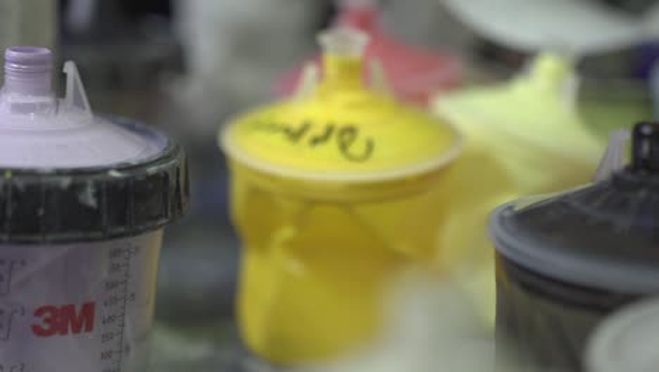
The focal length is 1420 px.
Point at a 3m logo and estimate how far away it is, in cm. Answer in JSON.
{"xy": [64, 320], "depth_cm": 44.1}
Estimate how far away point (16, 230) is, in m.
0.421
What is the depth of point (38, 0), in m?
0.531
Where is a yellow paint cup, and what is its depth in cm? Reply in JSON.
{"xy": [333, 209], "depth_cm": 58.0}
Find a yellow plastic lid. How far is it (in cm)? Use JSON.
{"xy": [341, 126], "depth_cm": 56.9}
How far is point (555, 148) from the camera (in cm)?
61.0
